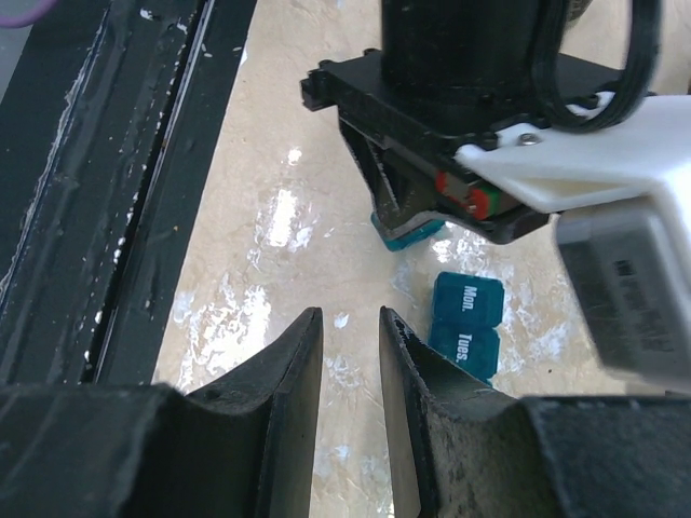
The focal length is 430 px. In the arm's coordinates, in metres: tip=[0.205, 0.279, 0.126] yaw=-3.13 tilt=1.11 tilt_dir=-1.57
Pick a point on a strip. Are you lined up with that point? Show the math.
Strip: pixel (470, 313)
Going straight down, the gripper lands at: (349, 337)
Gap right in the image ≈ 0.068 m
Gap up in the image ≈ 0.011 m
Image right, in the arm's axes = (cos(yaw), sin(yaw)) = (cos(-3.13), sin(-3.13)) = (-1.000, -0.012)
Image up, in the arm's axes = (-sin(yaw), cos(yaw)) = (0.012, -1.000)
Move = gap right × image right + gap up × image up = 0.068 × (-1.000, -0.012) + 0.011 × (0.012, -1.000) = (-0.068, -0.012) m
New position = tip + move = (0.205, 0.279) + (-0.068, -0.012) = (0.137, 0.267) m
Length of the move = √((-0.068)² + (-0.012)²) = 0.069 m
Lined up (within 0.02 m)? 0.069 ≥ 0.02, so no
